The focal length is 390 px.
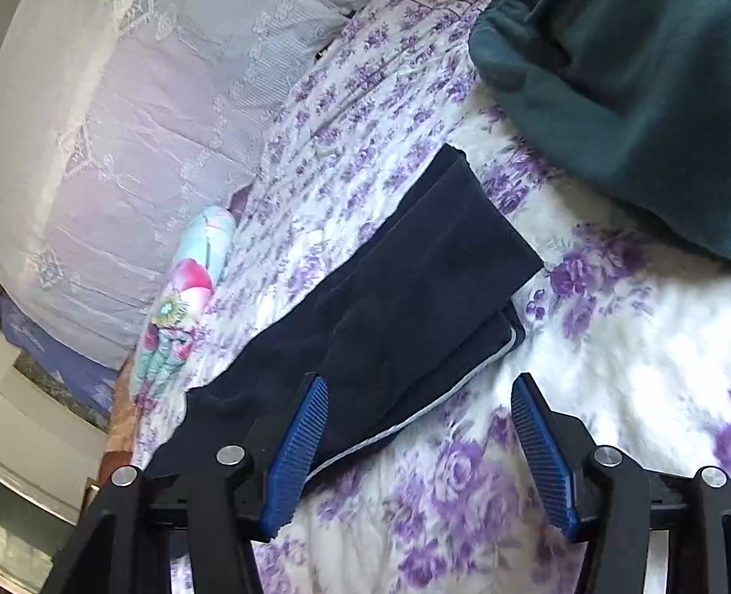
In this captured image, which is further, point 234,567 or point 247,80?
point 247,80

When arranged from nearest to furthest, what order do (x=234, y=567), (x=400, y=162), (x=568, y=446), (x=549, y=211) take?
(x=234, y=567)
(x=568, y=446)
(x=549, y=211)
(x=400, y=162)

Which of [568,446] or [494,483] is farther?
[494,483]

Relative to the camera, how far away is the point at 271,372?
0.302m

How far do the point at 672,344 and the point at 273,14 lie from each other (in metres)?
0.874

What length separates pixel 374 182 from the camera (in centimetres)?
37.3

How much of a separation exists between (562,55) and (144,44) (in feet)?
3.167

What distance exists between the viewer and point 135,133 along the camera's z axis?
82.2cm

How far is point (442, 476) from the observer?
0.132 metres

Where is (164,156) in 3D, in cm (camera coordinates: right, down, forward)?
(-55.1, -36.2, 87.7)

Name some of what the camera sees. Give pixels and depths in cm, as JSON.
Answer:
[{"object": "green garment", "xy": [667, 57], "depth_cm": 6.7}]

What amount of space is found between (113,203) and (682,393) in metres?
1.228

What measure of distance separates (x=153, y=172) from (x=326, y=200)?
0.706 meters

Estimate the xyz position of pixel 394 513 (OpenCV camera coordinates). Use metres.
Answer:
(0.009, 0.090, 0.142)

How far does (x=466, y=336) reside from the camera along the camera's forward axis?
0.143 m

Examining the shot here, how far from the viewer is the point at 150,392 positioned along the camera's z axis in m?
0.844

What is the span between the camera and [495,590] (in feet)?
0.291

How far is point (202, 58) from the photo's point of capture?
707 mm
